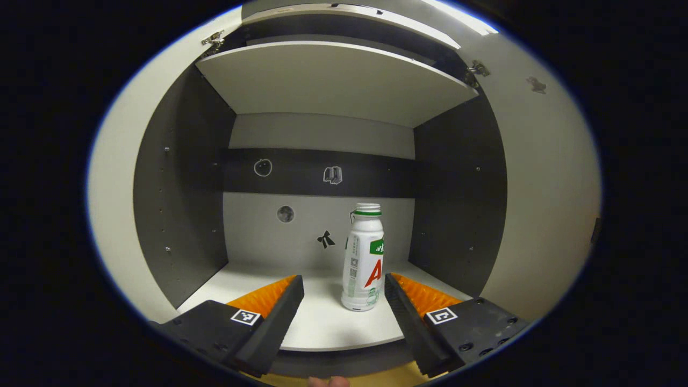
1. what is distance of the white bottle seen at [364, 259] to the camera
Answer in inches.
Roughly 8.9 inches.
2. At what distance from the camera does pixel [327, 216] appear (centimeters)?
Roughly 41.1 centimeters.
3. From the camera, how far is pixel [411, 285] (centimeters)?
Roughly 11.2 centimeters.
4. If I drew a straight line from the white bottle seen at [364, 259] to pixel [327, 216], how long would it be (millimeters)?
Roughly 202 millimeters.
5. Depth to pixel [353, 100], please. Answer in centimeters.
Roughly 32.8 centimeters.
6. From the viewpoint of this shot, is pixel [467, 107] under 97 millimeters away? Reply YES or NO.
NO.
